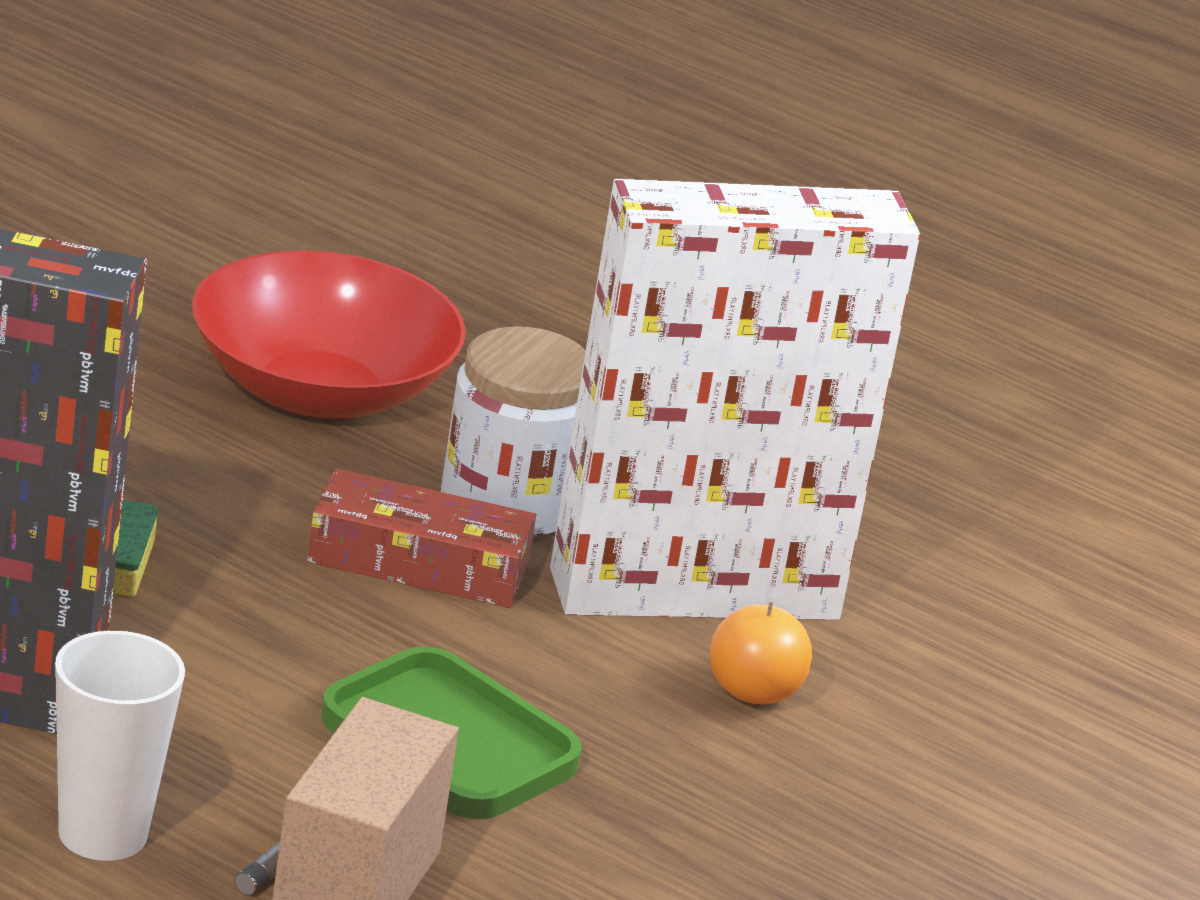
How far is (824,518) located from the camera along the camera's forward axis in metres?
2.599

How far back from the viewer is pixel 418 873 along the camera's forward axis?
7.661 ft

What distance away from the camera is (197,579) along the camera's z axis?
257.6 cm

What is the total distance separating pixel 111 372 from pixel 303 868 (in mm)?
289

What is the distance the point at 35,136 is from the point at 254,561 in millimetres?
568

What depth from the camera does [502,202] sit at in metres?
3.064

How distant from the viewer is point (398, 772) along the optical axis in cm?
228.1

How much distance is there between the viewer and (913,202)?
316.1 cm

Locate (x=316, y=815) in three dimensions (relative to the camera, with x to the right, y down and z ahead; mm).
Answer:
(-152, 195, 2246)

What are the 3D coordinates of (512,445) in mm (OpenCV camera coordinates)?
(-55, -3, 2627)

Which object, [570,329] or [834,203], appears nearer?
[834,203]

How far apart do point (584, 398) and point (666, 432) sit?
5.8cm

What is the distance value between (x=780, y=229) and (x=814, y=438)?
0.494ft

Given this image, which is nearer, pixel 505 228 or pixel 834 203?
pixel 834 203

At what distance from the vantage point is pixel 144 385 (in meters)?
2.766

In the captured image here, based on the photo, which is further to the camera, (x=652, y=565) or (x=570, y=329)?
(x=570, y=329)

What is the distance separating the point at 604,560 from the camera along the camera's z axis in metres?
2.585
